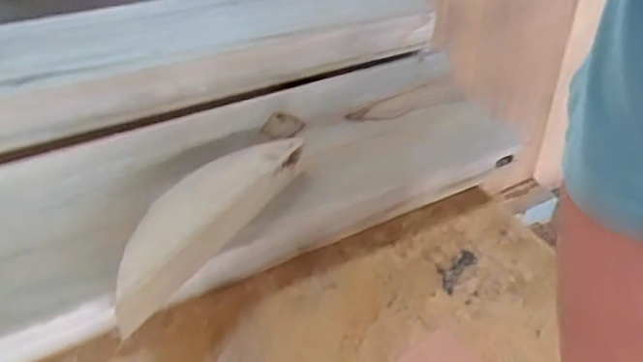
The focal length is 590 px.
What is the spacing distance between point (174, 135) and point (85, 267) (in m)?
0.168

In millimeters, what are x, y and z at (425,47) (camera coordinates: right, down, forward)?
(142, -181, 803)

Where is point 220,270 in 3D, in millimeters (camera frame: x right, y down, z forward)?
(-94, 84, 551)

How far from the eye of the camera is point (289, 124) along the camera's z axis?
26.83 inches

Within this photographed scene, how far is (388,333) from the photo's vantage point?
53.5 centimetres

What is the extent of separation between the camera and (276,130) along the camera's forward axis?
0.675m

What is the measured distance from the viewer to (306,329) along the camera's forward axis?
539mm

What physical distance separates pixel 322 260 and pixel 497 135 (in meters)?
0.274

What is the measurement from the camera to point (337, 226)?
60.9 cm

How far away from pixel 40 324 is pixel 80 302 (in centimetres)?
3.5

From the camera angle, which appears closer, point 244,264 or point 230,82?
point 244,264

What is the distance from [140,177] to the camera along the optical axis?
2.002ft

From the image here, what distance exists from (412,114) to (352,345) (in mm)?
324

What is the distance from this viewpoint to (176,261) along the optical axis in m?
0.500

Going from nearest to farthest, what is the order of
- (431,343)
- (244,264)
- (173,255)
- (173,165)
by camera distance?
(431,343) < (173,255) < (244,264) < (173,165)

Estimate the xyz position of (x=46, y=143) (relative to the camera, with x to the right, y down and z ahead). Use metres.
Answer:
(-0.294, -0.040, 0.632)

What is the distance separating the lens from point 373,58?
777 mm

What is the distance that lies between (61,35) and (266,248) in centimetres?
37.4

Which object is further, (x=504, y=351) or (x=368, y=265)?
(x=368, y=265)

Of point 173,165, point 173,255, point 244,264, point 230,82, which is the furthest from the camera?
point 230,82

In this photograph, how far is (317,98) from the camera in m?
0.706

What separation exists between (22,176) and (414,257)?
15.57 inches
